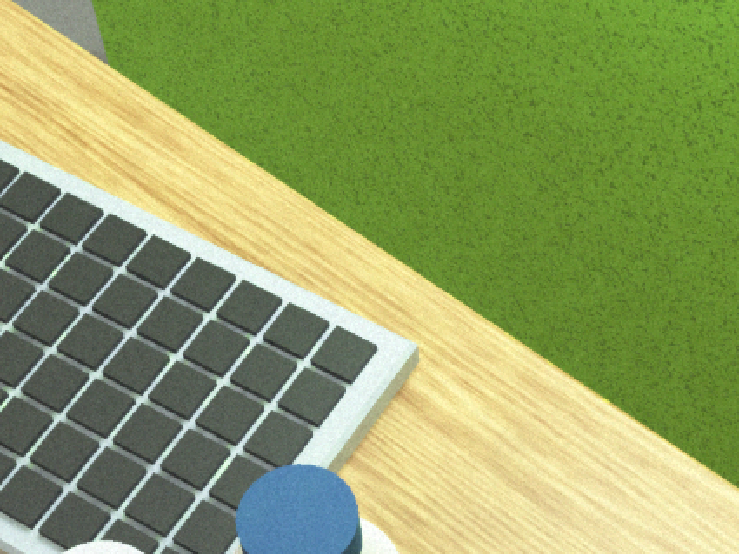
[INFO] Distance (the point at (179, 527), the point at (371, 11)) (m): 0.452
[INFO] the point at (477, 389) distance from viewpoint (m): 0.650
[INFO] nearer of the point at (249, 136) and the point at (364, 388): point at (364, 388)
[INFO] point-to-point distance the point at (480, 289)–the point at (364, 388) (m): 0.495
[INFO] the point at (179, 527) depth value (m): 0.612
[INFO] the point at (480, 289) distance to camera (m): 1.127
